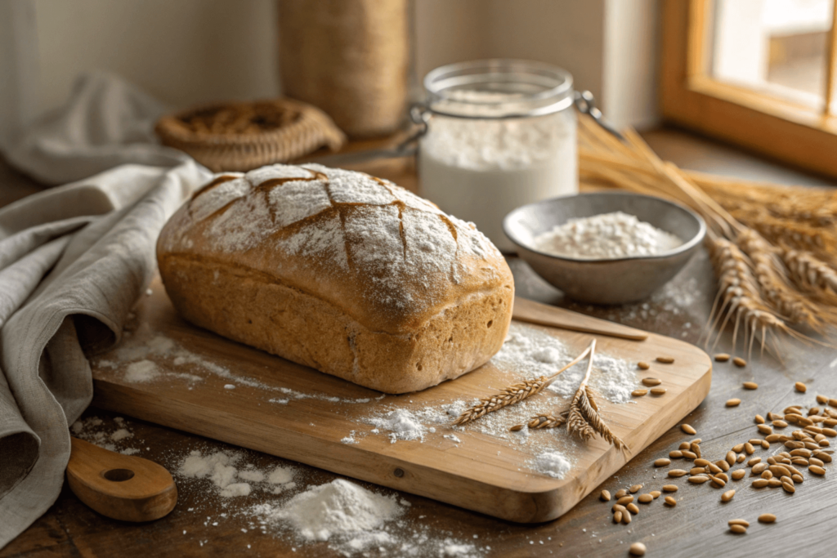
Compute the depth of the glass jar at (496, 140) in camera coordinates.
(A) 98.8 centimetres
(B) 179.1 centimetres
(A) 98.8 centimetres
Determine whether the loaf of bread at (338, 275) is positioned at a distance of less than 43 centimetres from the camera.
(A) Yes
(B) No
(B) No
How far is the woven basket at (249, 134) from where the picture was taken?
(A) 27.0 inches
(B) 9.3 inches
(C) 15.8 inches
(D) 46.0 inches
(D) 46.0 inches
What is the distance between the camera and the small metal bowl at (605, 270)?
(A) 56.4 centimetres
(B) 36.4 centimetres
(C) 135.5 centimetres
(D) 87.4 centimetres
(D) 87.4 centimetres
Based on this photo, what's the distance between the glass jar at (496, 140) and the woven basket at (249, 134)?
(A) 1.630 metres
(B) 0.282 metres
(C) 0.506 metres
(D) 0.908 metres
(B) 0.282 metres
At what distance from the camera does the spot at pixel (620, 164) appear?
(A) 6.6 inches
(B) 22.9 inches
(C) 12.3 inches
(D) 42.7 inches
(D) 42.7 inches
